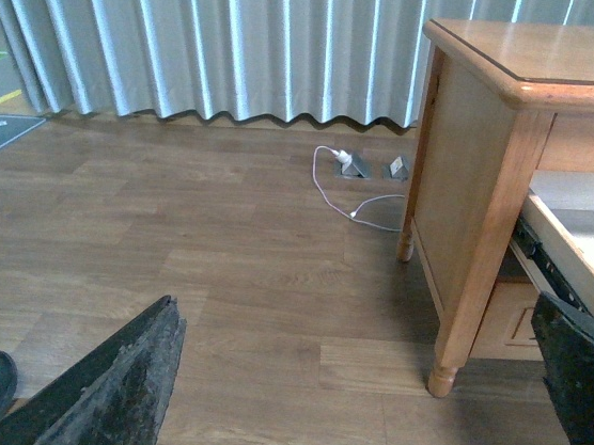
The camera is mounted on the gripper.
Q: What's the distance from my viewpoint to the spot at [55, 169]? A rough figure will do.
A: 139 centimeters
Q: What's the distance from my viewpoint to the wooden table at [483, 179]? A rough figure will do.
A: 48 centimeters
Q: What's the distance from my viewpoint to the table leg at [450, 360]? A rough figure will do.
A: 62 centimeters
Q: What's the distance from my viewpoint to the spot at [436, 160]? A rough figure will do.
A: 72 centimeters
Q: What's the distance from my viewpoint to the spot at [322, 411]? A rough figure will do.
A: 67 centimeters
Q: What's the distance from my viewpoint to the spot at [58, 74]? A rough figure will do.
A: 169 centimeters
